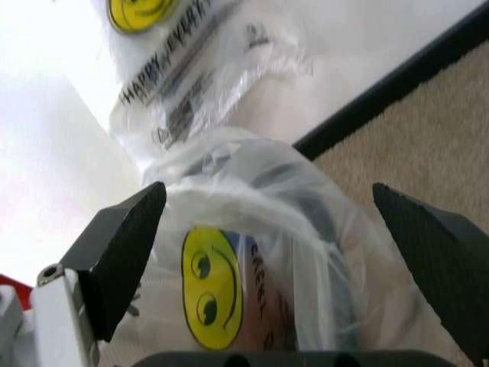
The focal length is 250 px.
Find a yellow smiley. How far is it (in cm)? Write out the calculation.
Position in the image: (131, 15)
Edges: (109, 16), (168, 16)
Apparent span = 168 - 109 = 59 px
Real span ~ 7.2 cm
Depth = focal length * real span / apparent span = 250 * 7.2 / 59 = 30.5 cm
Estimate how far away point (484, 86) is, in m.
0.360
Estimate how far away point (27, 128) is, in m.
0.441
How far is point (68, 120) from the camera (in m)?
0.435
